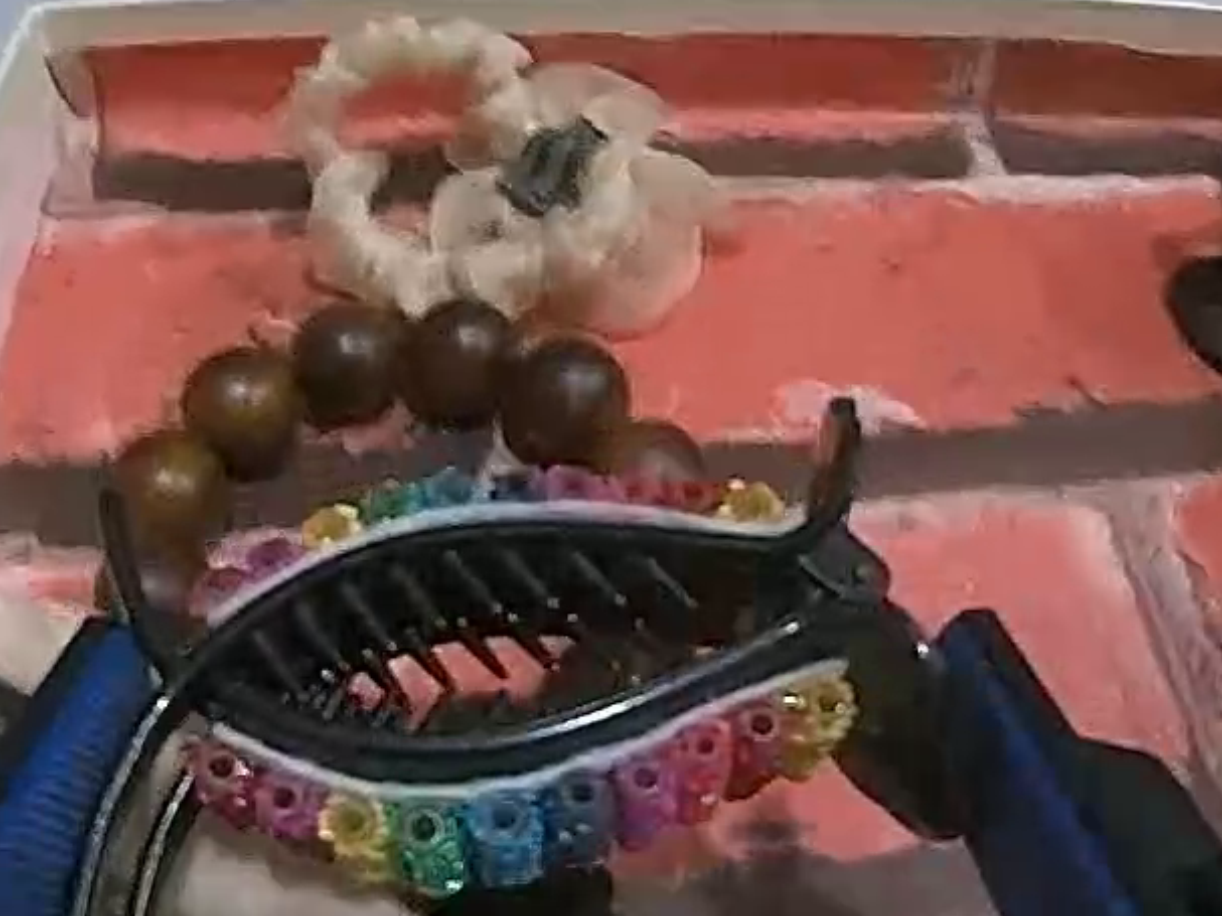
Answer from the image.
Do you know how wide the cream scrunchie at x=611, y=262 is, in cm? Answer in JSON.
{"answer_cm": 7.9}

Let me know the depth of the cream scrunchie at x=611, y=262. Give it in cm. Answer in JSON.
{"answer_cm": 22.0}

